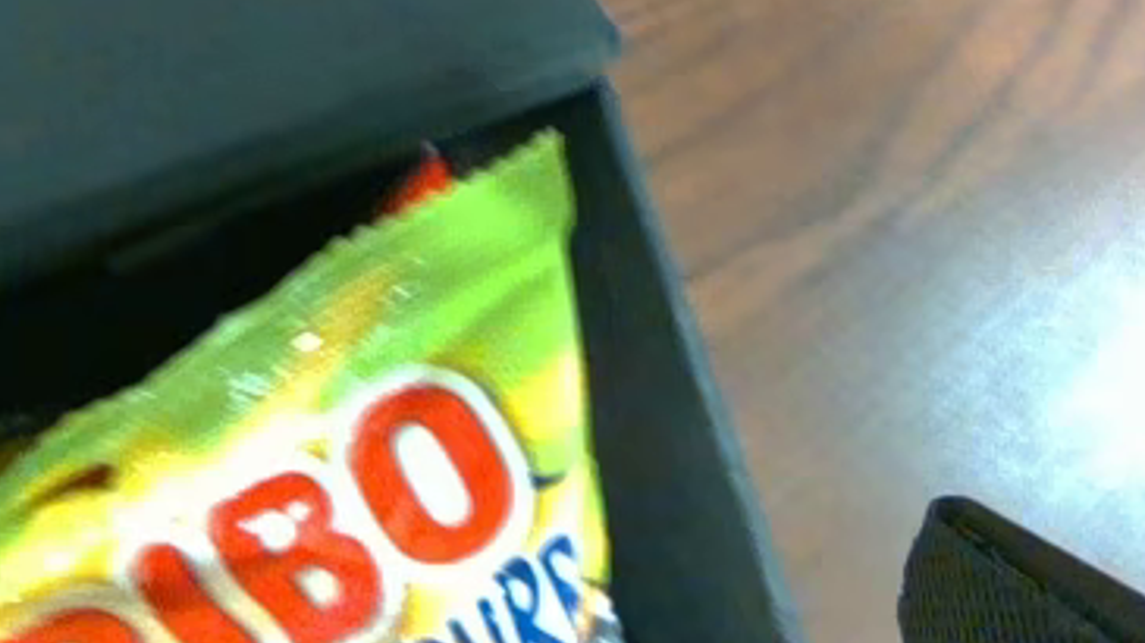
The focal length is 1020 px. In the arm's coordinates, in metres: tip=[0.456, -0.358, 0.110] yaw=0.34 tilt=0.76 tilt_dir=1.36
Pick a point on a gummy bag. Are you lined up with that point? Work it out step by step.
Gummy bag: pixel (290, 547)
Going straight down, the gripper lands at: (311, 509)
Error right in the image ~ -0.003 m
Error up in the image ~ -0.004 m
Image right, in the arm's axes = (cos(yaw), sin(yaw)) = (cos(0.34), sin(0.34)) = (0.943, 0.333)
Image up, in the arm's axes = (-sin(yaw), cos(yaw)) = (-0.333, 0.943)
Move = error right * image right + error up * image up = -0.003 * (0.943, 0.333) + (-0.004) * (-0.333, 0.943) = (-0.001, -0.005) m
Target = tip + move = (0.456, -0.358) + (-0.001, -0.005) = (0.455, -0.363) m
Distance to move = sqrt((-0.001)**2 + (-0.005)**2) = 0.005 m
Lined up (within 0.02 m)? 0.005 < 0.02, so yes
